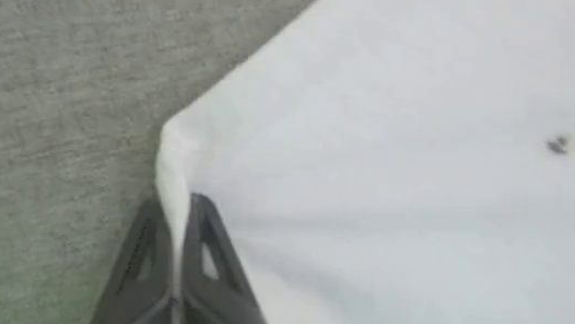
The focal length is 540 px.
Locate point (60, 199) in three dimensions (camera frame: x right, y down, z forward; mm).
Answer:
(-38, 6, 85)

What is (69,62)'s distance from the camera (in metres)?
0.09

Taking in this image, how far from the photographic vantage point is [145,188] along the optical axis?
0.09m

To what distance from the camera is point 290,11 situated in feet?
0.34

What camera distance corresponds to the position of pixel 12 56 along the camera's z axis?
8.6 centimetres

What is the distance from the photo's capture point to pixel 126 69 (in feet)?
0.30

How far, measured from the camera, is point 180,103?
0.306 ft

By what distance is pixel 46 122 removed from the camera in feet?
0.28

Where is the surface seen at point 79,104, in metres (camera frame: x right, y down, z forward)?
(-0.036, -0.010, 0.088)

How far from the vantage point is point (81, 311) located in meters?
0.08

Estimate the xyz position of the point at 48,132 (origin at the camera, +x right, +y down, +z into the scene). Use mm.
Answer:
(-41, -5, 86)

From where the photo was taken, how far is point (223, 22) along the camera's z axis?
0.10 meters
